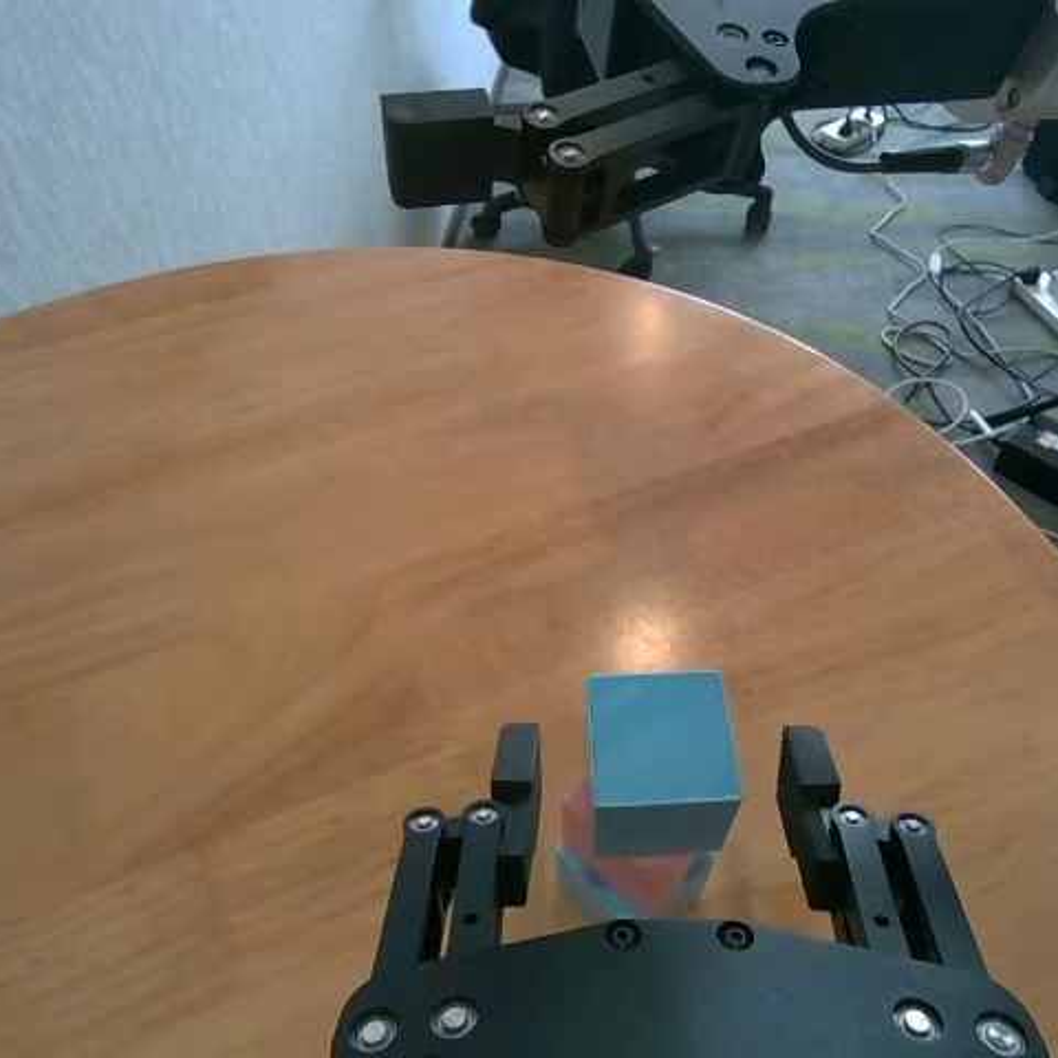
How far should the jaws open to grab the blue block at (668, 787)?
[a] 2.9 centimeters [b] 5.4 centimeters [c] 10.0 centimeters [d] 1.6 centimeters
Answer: [a]
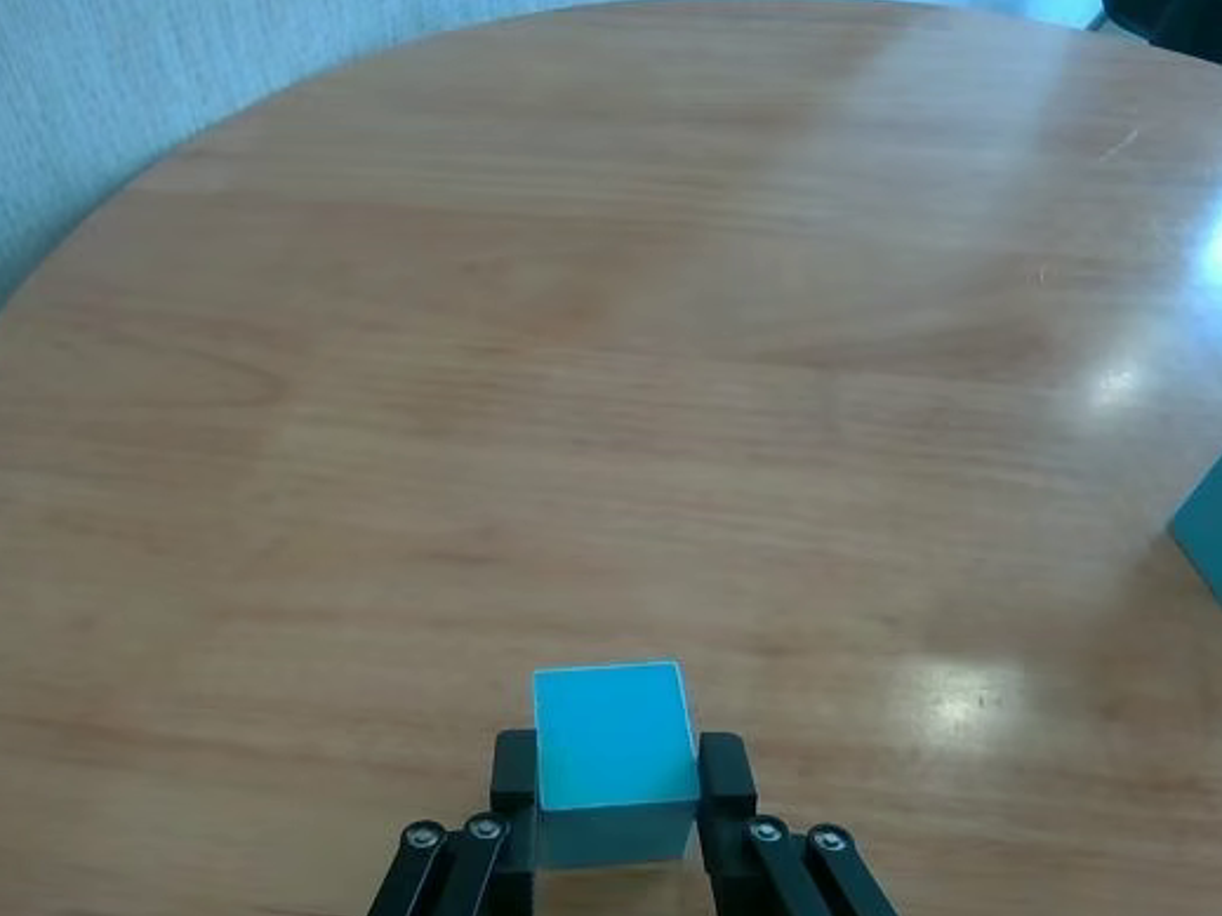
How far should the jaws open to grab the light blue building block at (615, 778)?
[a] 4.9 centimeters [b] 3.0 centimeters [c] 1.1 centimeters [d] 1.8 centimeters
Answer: [b]
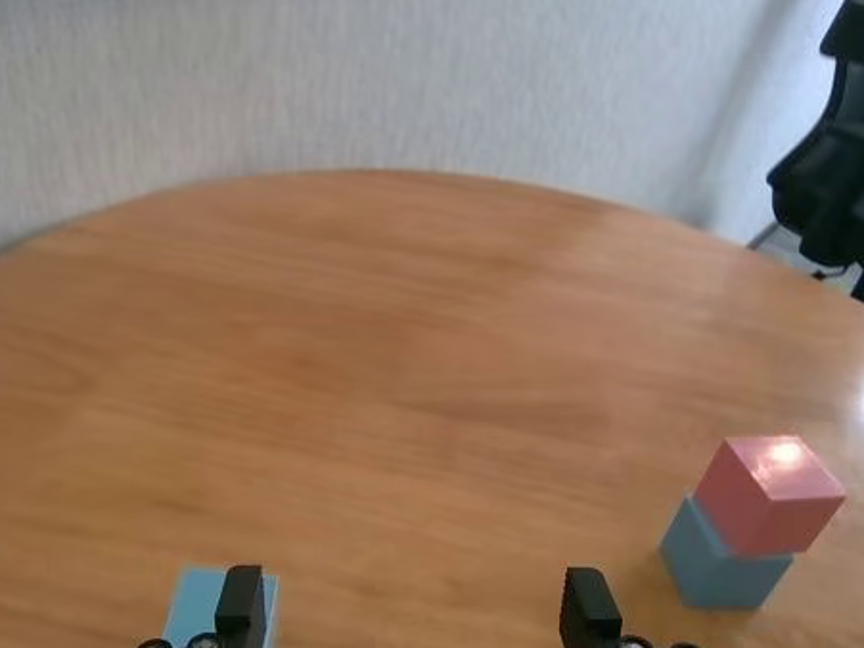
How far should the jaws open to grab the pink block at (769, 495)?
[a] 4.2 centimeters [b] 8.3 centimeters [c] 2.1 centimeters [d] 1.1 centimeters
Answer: [a]
